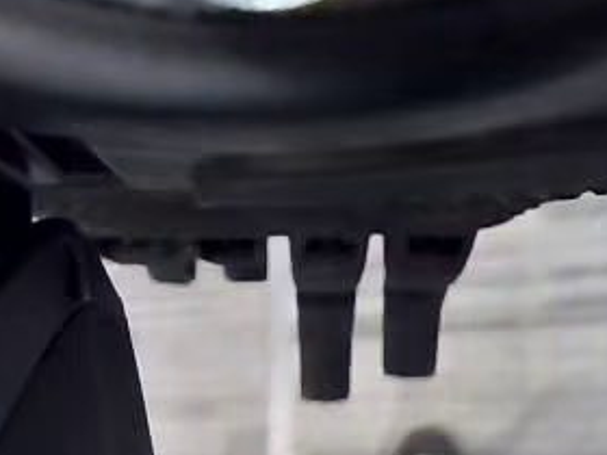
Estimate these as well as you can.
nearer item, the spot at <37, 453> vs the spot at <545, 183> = spot at <37, 453>
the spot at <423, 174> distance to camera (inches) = 2.9
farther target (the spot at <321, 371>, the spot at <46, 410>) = spot at <321, 371>
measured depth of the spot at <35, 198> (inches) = 2.8
